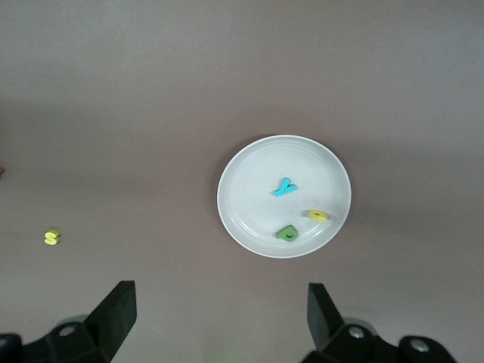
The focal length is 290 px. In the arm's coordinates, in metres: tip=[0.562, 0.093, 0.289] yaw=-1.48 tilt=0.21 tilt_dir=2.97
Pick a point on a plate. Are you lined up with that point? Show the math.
Plate: at (252, 213)
Going straight down, the gripper lands at: (244, 163)
Error right in the picture ~ 0.011 m
Error up in the picture ~ -0.084 m
Picture right, in the arm's axes = (cos(yaw), sin(yaw)) = (cos(-1.48), sin(-1.48)) = (0.091, -0.996)
Picture up, in the arm's axes = (-sin(yaw), cos(yaw)) = (0.996, 0.091)
Move = error right * picture right + error up * picture up = 0.011 * (0.091, -0.996) + (-0.084) * (0.996, 0.091) = (-0.083, -0.019) m
Goal = tip + move = (0.562, 0.093) + (-0.083, -0.019) = (0.479, 0.074) m
Distance to move = sqrt((-0.083)**2 + (-0.019)**2) = 0.085 m
Lined up (within 0.02 m)? 0.085 >= 0.02, so no
